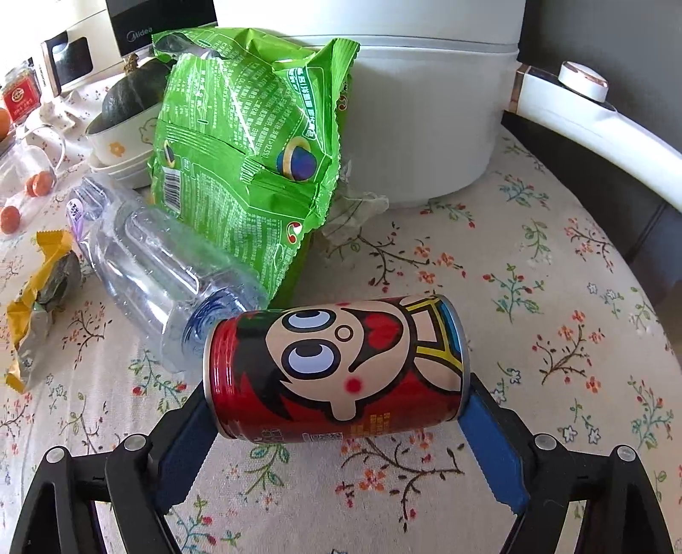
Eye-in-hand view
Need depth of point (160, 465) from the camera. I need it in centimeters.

about 5 cm

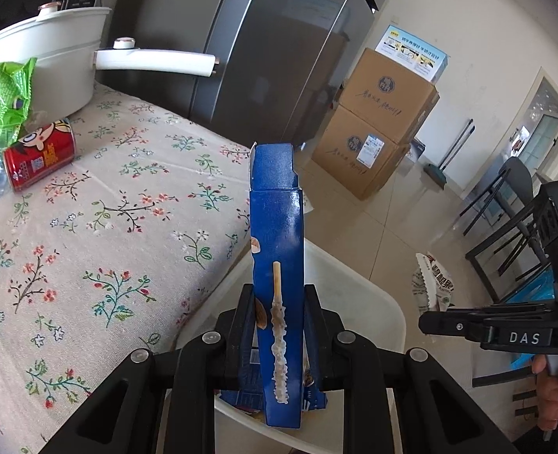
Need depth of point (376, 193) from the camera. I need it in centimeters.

about 118 cm

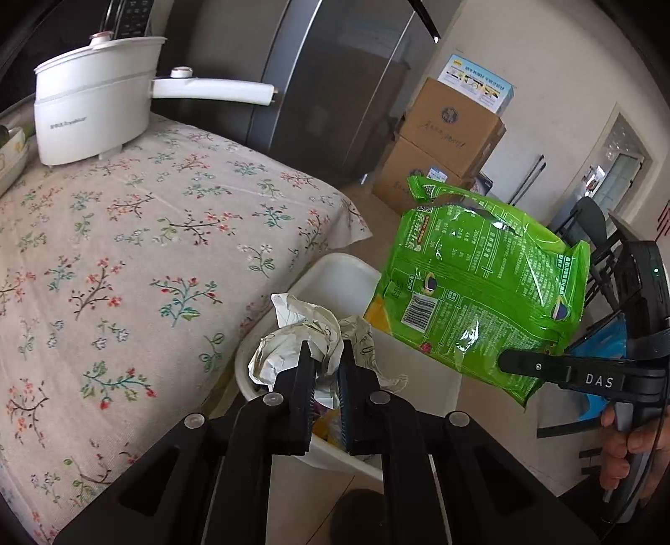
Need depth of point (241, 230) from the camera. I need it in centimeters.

about 23 cm

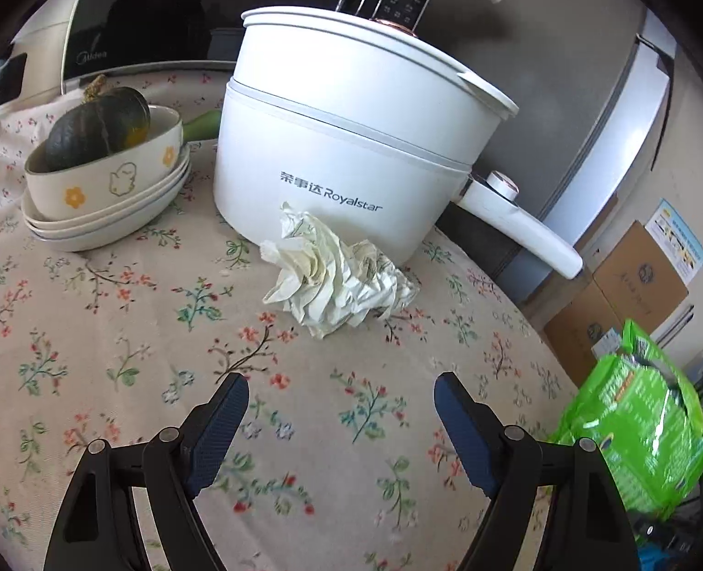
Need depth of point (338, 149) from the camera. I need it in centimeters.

about 15 cm

